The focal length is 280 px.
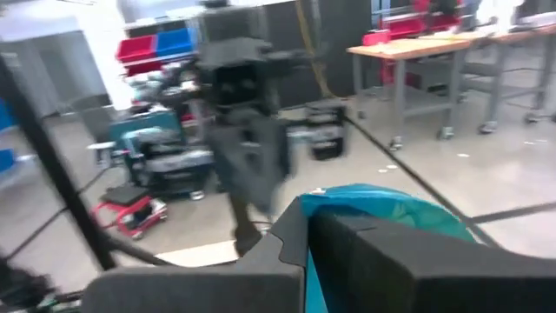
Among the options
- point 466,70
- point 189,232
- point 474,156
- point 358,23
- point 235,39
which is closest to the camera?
point 235,39

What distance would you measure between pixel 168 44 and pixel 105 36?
144.1 centimetres

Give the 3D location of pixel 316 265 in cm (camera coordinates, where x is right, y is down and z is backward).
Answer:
(1.1, 3.2, -8.3)

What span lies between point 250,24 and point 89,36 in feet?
18.357

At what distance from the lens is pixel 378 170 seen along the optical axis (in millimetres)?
2760

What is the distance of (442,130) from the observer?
10.254ft

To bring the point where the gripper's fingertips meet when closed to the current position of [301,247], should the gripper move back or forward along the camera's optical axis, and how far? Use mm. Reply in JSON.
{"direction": "back", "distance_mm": 41}

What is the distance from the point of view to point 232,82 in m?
0.242

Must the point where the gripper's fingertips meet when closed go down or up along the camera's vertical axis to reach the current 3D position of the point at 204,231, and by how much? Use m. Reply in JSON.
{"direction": "down", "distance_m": 0.589}

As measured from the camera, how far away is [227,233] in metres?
2.242

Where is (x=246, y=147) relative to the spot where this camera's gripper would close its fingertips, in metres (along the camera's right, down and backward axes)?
(-0.037, -0.027, -0.118)

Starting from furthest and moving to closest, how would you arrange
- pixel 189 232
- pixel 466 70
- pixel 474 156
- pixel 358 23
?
pixel 358 23, pixel 466 70, pixel 474 156, pixel 189 232

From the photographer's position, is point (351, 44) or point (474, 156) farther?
point (351, 44)

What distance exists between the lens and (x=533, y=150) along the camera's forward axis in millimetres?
2617

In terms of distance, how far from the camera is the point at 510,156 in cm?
260.9

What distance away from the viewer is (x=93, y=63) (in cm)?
461.3

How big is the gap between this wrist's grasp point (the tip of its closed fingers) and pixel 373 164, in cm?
293.2

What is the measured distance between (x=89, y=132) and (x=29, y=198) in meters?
1.466

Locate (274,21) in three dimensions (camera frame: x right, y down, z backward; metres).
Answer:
(-0.065, -2.207, -4.507)

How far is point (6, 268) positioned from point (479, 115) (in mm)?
4364

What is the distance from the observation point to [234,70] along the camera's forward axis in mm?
238

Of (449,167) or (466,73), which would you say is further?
(466,73)

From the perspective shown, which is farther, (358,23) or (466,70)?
(358,23)

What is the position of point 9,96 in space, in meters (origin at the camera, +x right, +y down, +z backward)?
(-0.507, -0.117, -0.524)

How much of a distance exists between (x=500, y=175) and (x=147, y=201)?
3044 mm

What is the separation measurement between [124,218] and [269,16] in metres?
3.680

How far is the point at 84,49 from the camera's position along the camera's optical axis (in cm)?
451.5
